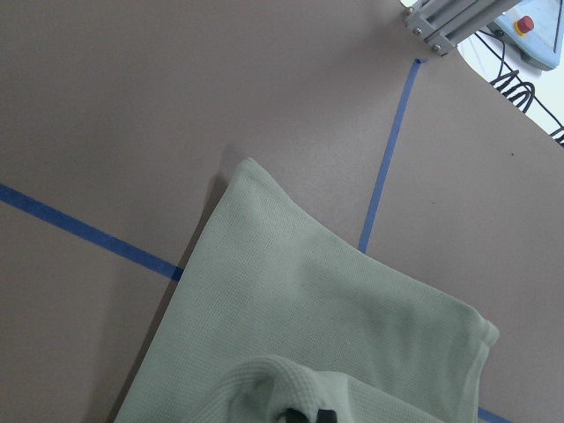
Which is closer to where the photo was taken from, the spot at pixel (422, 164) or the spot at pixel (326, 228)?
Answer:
I'd say the spot at pixel (326, 228).
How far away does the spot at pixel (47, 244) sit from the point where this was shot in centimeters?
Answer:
Approximately 27.1 cm.
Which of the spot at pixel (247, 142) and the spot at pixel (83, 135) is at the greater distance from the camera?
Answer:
The spot at pixel (247, 142).
